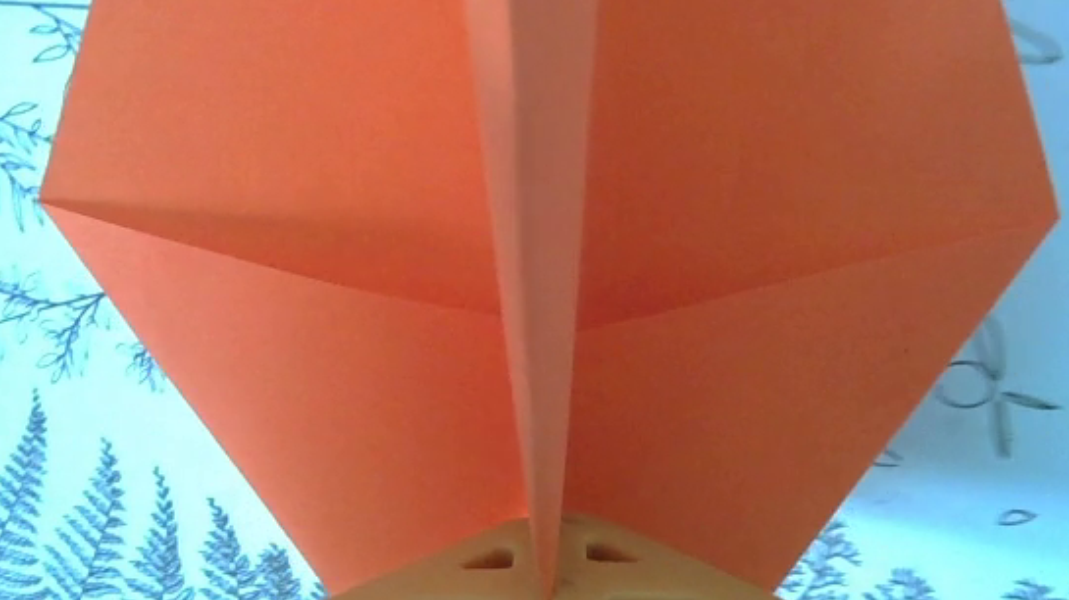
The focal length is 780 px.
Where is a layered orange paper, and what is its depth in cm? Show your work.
Position in the image: (440, 179)
Edge pixels: (46, 200), (1052, 200)
Apparent size = 1052 - 46 = 1006 px
Physical size ≈ 9.9 cm
Depth = focal length · physical size / apparent size = 780 · 9.9 / 1006 = 7.7 cm
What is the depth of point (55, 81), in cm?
13.3
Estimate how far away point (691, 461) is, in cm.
8.5
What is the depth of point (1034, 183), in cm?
7.7
